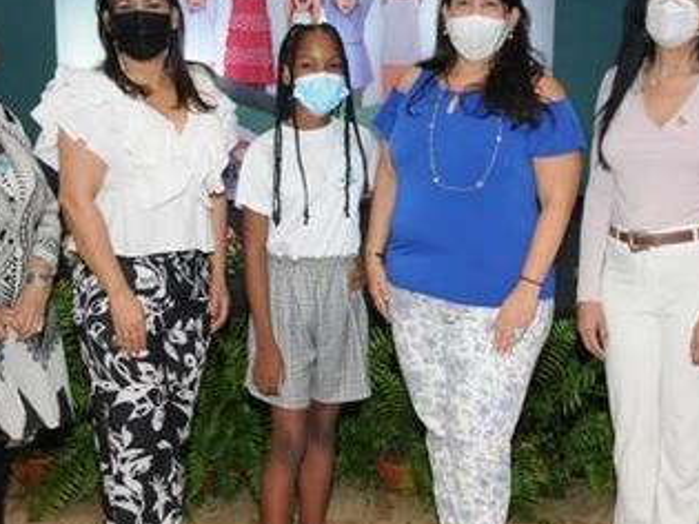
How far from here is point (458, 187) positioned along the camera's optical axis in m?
2.68

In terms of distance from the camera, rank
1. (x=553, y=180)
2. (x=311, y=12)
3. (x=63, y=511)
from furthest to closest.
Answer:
(x=311, y=12) → (x=63, y=511) → (x=553, y=180)

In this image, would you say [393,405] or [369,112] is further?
[369,112]

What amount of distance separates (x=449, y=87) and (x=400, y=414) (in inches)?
60.7

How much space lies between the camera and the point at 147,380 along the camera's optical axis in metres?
2.79

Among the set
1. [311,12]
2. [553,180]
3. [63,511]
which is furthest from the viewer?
[311,12]

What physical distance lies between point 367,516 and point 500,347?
1.33 meters

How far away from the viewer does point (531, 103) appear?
2.65 m

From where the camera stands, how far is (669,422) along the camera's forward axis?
2.75 metres

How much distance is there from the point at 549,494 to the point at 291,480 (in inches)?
53.4

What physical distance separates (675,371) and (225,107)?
1.30m

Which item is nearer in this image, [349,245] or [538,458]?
[349,245]

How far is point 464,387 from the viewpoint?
9.07 ft

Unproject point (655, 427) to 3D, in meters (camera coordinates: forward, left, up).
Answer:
(2.80, -0.76, -0.41)

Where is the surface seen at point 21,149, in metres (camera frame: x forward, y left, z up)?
(2.87, 0.83, 0.28)

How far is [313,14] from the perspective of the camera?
312 inches

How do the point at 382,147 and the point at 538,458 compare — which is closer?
the point at 382,147

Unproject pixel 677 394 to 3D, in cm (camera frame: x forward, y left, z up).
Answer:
(272, -79, -32)

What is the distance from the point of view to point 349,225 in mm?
2893

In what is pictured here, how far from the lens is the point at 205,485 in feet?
12.9

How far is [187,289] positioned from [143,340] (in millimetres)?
179

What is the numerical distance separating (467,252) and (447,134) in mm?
284

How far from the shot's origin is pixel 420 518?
3.80 meters
